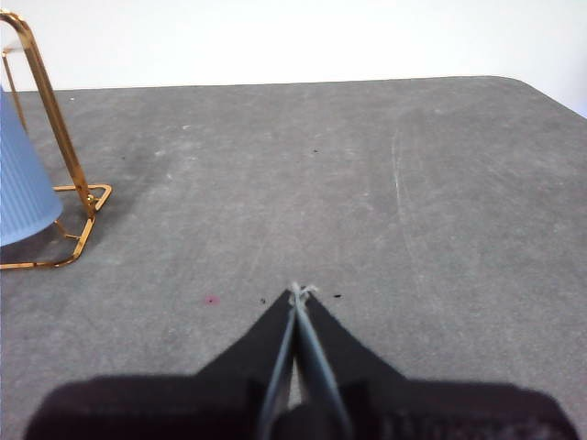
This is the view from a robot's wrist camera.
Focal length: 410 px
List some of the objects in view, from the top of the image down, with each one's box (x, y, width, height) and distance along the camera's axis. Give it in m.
- gold metal stand: [0, 9, 112, 261], 0.373 m
- blue ribbed cup: [0, 89, 62, 157], 0.284 m

